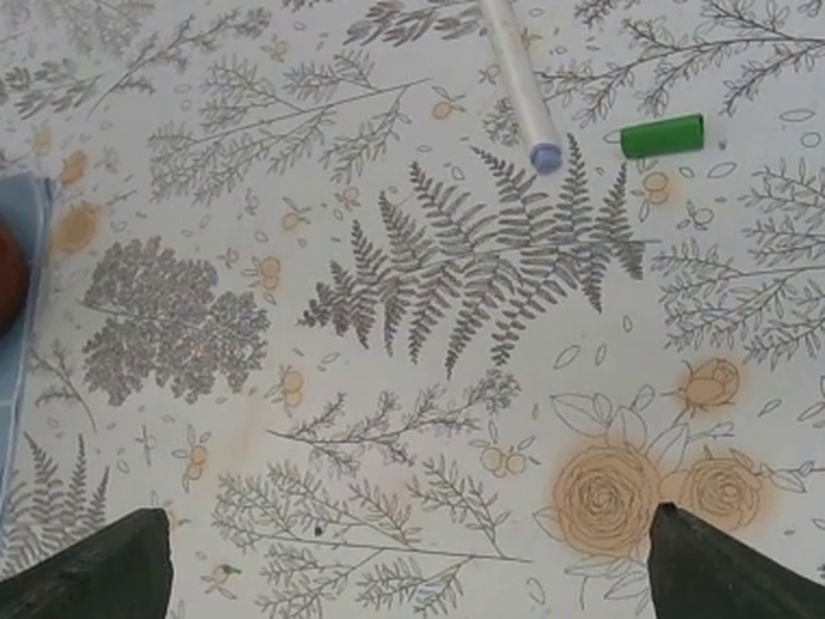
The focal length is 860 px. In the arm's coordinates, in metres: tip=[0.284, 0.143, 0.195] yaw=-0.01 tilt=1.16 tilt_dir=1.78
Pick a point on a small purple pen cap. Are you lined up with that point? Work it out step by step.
Small purple pen cap: at (543, 155)
Where the gripper would land, going straight down: (644, 578)
Gap right in the image ≈ -0.029 m
Gap up in the image ≈ 0.171 m
Image right, in the arm's axes = (cos(yaw), sin(yaw)) = (cos(-0.01), sin(-0.01)) = (1.000, -0.010)
Image up, in the arm's axes = (-sin(yaw), cos(yaw)) = (0.010, 1.000)
Move = gap right × image right + gap up × image up = -0.029 × (1.000, -0.010) + 0.171 × (0.010, 1.000) = (-0.027, 0.171) m
Goal = tip + move = (0.284, 0.143) + (-0.027, 0.171) = (0.257, 0.314) m
Length of the move = √((-0.027)² + 0.171²) = 0.173 m
Lined up (within 0.02 m)? 0.173 ≥ 0.02, so no
